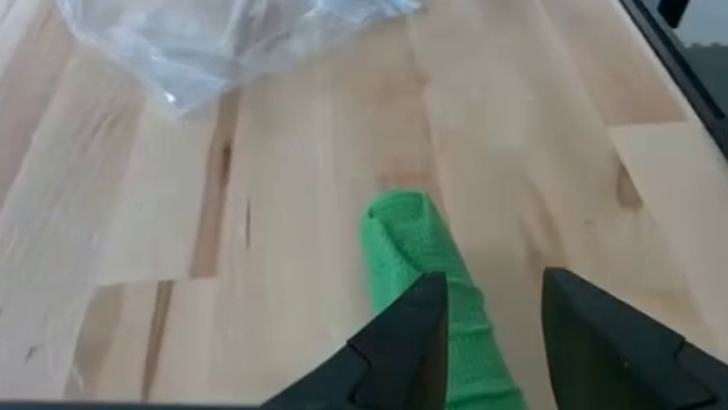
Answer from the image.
[request] I'm trying to figure out if the bandage at pixel x=430, y=256 or the surface at x=437, y=125 is closer to the camera. Which? Tell me briefly.
[reply] Pretty sure it's the bandage at pixel x=430, y=256.
[request] I'm trying to figure out if the surface at x=668, y=313 or the surface at x=494, y=93 is closer to the camera. Which? Tell me briefly.
[reply] Pretty sure it's the surface at x=668, y=313.
[request] I'm trying to figure out if the surface at x=13, y=206 or the surface at x=668, y=32 is closer to the camera. Which? Tell me briefly.
[reply] Pretty sure it's the surface at x=13, y=206.
[request] I'm trying to figure out if the surface at x=228, y=71 or the surface at x=720, y=217 is closer to the camera. Which? Tell me briefly.
[reply] Pretty sure it's the surface at x=720, y=217.
